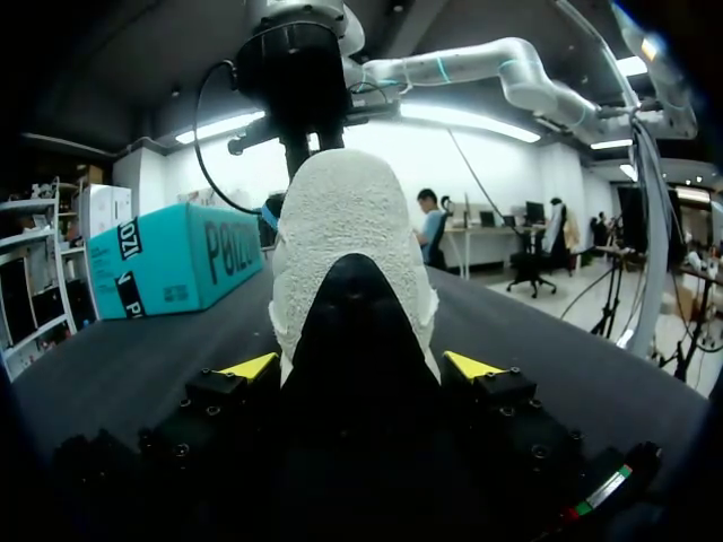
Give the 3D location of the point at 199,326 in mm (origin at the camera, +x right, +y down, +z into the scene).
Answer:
(-192, 59, 230)

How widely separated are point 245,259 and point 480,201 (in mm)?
3808

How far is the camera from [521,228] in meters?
3.106

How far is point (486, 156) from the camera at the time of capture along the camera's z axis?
328.7 cm

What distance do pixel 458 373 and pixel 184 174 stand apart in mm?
4105

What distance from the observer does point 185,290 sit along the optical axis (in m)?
0.274

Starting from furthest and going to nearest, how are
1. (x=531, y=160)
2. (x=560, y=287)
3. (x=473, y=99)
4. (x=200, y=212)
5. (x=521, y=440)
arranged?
(x=531, y=160) > (x=473, y=99) > (x=560, y=287) > (x=200, y=212) > (x=521, y=440)

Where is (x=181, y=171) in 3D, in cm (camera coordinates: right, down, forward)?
(-280.5, -164.8, 263.4)

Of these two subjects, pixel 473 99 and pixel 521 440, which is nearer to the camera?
pixel 521 440

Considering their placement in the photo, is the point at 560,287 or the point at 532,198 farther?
the point at 532,198

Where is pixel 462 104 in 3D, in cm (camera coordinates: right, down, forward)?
(148.0, -254.8, 260.3)

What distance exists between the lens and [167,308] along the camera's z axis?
27.1 centimetres

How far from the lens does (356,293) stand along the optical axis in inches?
3.49

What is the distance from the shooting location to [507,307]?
21.8 cm

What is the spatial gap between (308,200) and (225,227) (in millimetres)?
379

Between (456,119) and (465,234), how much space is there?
1812 mm

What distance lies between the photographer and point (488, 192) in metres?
3.393

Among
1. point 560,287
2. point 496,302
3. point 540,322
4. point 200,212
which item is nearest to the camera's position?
point 540,322

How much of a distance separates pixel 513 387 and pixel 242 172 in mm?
3563

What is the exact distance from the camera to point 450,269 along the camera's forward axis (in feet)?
11.397

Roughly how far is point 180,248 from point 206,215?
0.276ft

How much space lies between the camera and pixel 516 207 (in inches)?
138.27

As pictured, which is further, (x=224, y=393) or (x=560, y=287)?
(x=560, y=287)
